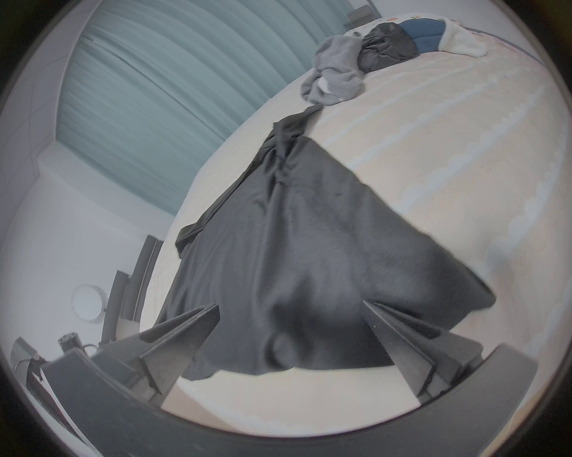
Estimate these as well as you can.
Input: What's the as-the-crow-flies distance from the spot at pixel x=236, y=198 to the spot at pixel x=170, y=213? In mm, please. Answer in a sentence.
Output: The real-world distance between the spot at pixel x=236, y=198 and the spot at pixel x=170, y=213 is approximately 2535 mm.
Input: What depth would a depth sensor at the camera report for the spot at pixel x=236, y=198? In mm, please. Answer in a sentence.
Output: In camera coordinates, the spot at pixel x=236, y=198 has a depth of 314 mm.
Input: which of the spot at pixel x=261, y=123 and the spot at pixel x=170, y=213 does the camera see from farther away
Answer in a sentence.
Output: Given the spot at pixel x=261, y=123 and the spot at pixel x=170, y=213, the farther one from the lens is the spot at pixel x=170, y=213.
